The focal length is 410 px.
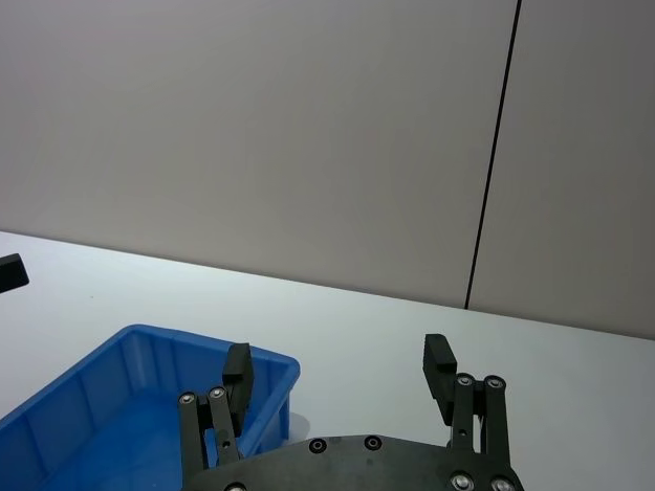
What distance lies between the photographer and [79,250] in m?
0.70

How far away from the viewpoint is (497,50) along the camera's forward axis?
1.477 feet

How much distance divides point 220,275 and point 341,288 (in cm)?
18.8

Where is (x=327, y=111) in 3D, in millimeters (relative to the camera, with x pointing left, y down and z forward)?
(0, -173, 530)

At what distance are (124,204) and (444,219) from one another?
51.0 centimetres

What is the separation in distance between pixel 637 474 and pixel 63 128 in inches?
32.99

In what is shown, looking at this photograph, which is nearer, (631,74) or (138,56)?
(631,74)

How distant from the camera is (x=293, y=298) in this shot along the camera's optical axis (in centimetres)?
58.9

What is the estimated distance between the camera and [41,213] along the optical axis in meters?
0.74

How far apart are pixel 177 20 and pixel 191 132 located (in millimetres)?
144

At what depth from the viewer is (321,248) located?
61.0 centimetres

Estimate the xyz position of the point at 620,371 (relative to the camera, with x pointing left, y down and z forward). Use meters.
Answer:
(-0.329, 0.141, 0.459)

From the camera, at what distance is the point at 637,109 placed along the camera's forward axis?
1.402 ft

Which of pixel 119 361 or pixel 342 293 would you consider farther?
pixel 342 293

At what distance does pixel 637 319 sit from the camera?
506mm

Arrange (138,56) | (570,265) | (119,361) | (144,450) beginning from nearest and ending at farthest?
(144,450)
(119,361)
(570,265)
(138,56)

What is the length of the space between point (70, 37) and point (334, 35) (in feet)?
1.28

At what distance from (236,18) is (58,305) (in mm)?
447

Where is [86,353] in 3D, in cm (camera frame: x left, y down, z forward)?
(27.8, 12.5, 47.1)

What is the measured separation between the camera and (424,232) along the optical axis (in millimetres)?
554

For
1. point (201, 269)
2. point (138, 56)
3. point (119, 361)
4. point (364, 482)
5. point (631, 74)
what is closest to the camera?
point (364, 482)

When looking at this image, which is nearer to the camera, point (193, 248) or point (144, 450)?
point (144, 450)

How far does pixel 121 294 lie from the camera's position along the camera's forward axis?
584 millimetres
